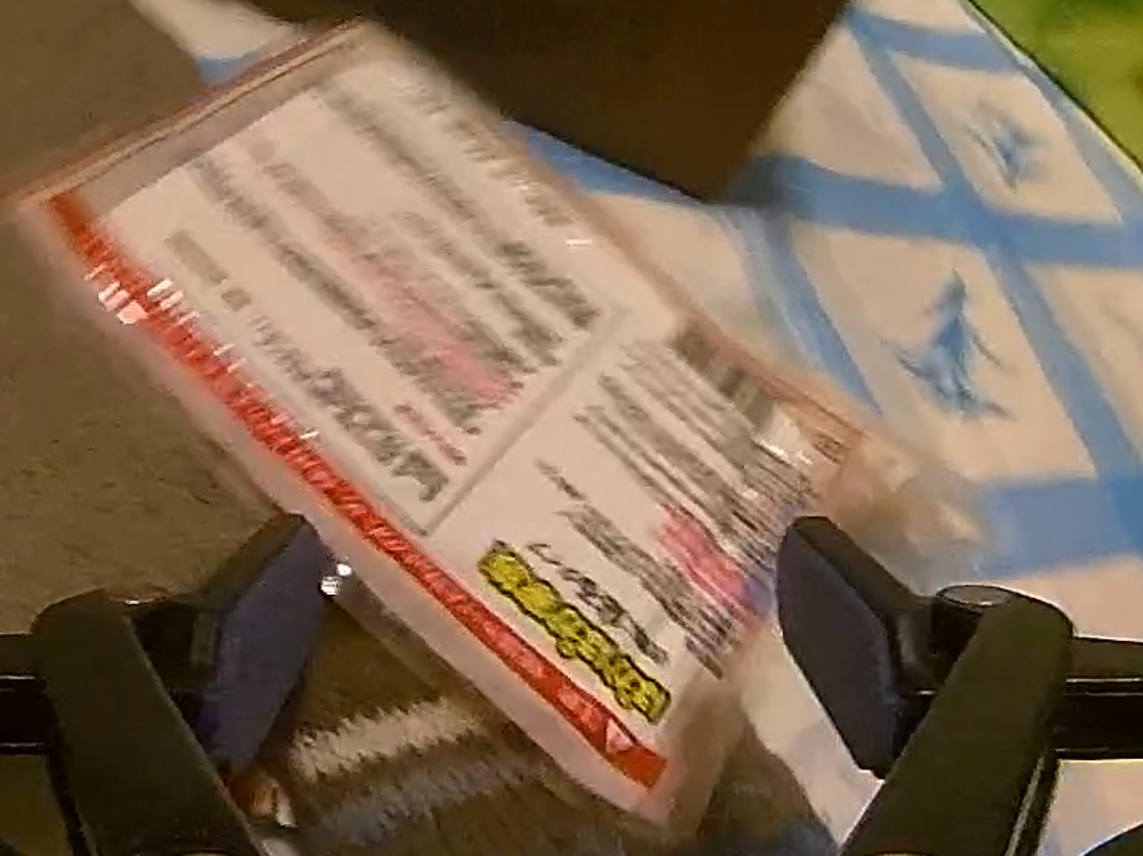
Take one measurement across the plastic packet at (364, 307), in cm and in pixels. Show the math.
Physical span ≈ 13.3 cm
Opposite edges: (154, 131), (754, 633)
Apparent span = sqrt((754 - 154)^2 + (633 - 131)^2) = 782 px
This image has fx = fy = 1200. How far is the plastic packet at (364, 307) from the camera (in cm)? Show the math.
Depth = focal length * physical span / apparent span = 1200 * 13.3 / 782 = 20.4 cm
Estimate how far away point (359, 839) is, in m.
0.146
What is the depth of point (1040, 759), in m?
0.071
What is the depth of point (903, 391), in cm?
30.5
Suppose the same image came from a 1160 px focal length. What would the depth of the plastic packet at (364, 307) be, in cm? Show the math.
Depth = focal length * physical span / apparent span = 1160 * 13.3 / 782 = 19.7 cm
